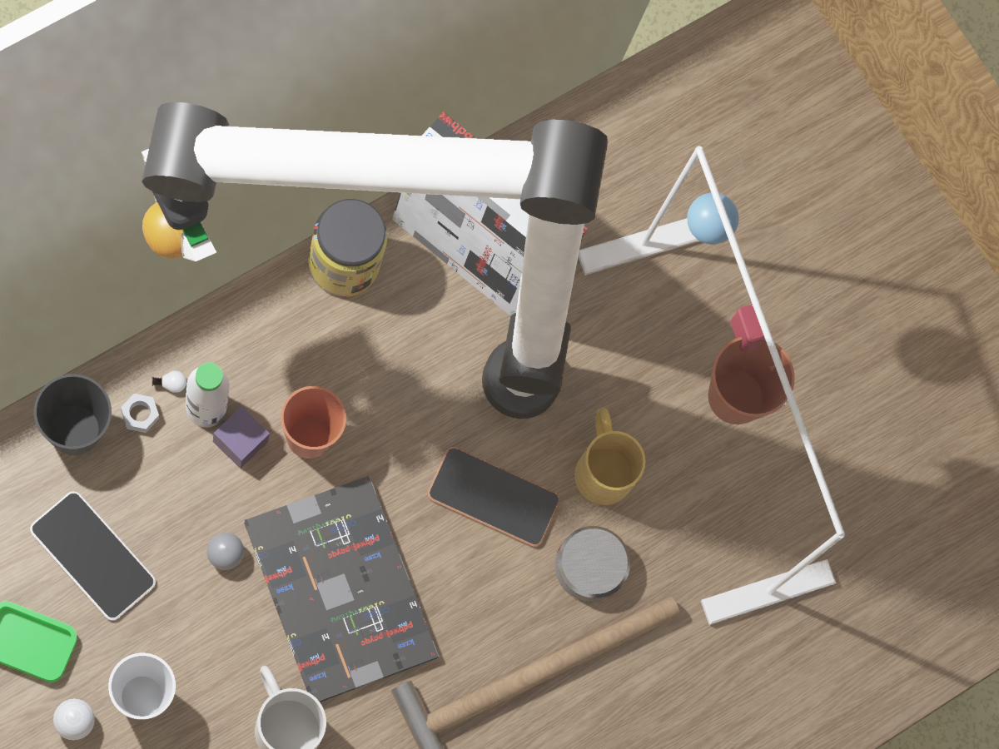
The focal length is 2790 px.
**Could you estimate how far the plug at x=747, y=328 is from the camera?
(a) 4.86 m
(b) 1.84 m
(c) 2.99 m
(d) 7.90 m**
c

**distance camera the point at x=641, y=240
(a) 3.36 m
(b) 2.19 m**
a

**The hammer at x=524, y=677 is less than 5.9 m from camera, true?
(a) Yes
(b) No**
a

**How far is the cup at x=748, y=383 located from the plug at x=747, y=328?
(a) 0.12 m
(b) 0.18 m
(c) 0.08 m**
a

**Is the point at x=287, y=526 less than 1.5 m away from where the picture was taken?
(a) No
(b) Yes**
a

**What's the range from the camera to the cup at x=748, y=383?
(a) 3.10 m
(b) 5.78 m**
a

